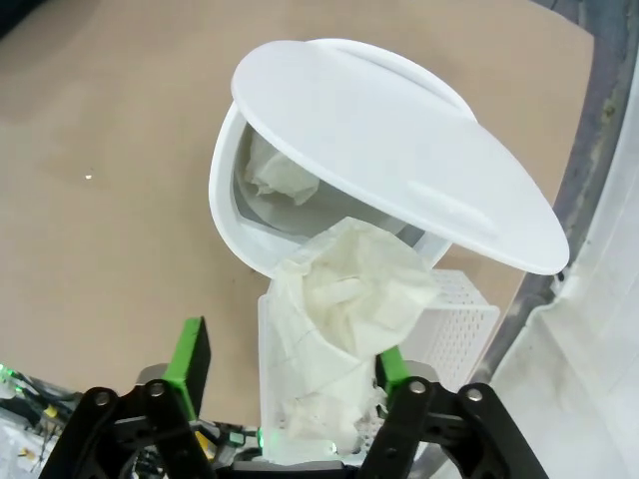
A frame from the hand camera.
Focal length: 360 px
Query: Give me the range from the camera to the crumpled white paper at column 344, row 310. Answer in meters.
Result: From where the picture was taken, the crumpled white paper at column 344, row 310 is about 0.117 m away.
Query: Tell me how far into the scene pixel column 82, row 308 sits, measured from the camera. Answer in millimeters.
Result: The range from the camera to pixel column 82, row 308 is 387 mm.
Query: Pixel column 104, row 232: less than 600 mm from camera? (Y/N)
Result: Y
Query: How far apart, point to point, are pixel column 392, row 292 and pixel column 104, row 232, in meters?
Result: distance from pixel column 392, row 292 to pixel column 104, row 232 is roughly 0.331 m
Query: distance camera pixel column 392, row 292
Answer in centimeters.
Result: From where the picture was taken, pixel column 392, row 292 is about 11.6 cm away.
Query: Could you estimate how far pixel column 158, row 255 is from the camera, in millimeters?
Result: From the lens, pixel column 158, row 255 is about 350 mm away.
